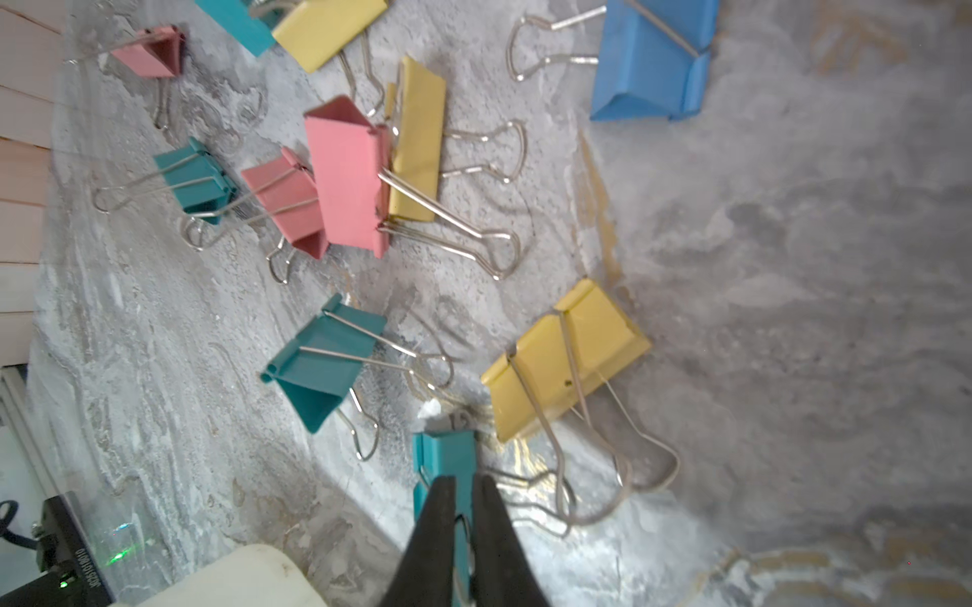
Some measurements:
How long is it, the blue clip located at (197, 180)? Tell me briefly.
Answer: I make the blue clip located at (197, 180) about 4.4 cm.
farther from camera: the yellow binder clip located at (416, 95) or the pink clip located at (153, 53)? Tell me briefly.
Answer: The pink clip lies farther out.
